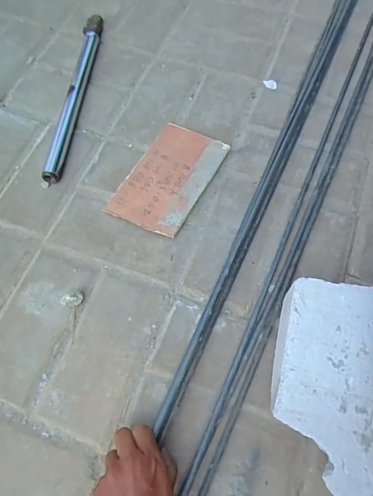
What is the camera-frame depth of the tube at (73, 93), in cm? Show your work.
Edge pixels: (97, 14), (48, 185)
Actual size parallel to the image plane: about 32.1 cm
Size in pixels = sqrt((97 - 48)^2 + (185 - 14)^2) = 178 px
Focal length: about 370 px
Distance from the camera = focal length * actual size / size in pixels = 370 * 32.1 / 178 = 66.7 cm
